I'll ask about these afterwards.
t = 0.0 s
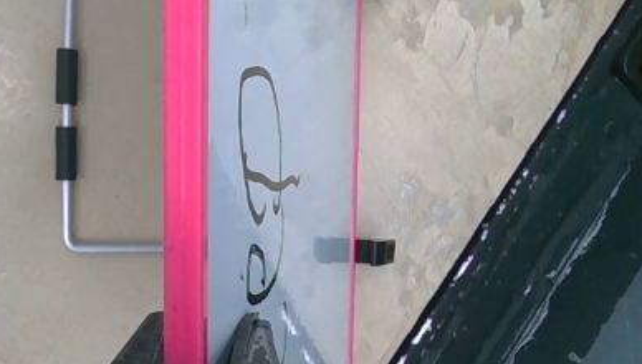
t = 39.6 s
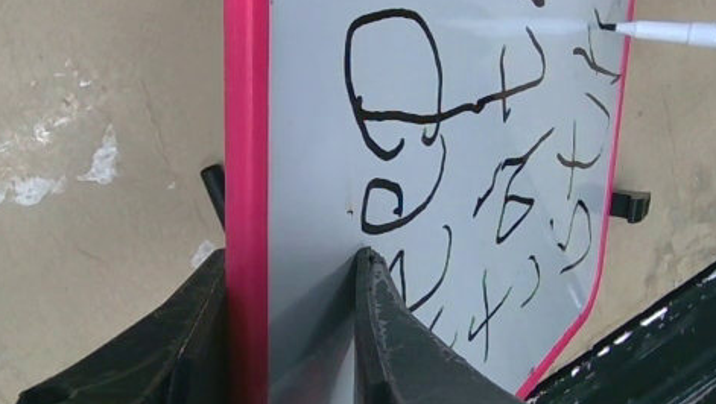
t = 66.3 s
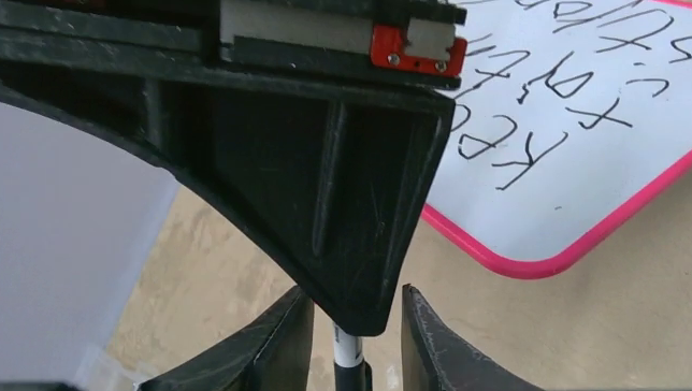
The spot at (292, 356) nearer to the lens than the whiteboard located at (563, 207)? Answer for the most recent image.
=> yes
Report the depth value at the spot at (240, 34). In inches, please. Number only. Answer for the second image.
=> 4.2
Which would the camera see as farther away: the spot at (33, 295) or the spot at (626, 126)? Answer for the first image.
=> spot at (626, 126)
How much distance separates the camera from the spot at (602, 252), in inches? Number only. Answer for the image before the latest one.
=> 14.1
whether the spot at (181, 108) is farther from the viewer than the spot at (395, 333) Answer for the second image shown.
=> yes
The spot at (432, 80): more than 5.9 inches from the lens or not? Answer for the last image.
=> no
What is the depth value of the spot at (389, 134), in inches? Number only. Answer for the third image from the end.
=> 16.1
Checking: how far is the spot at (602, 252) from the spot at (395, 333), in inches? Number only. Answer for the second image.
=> 11.2
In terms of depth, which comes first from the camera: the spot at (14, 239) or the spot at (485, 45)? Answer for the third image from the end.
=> spot at (14, 239)
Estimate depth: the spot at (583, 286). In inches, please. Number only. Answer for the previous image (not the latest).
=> 13.2
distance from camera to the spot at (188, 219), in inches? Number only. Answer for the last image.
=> 26.1
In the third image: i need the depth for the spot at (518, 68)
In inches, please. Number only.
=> 11.7
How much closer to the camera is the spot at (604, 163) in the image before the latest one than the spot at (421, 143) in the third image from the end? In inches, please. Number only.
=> 3.5
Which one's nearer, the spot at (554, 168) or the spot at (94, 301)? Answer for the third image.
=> spot at (554, 168)
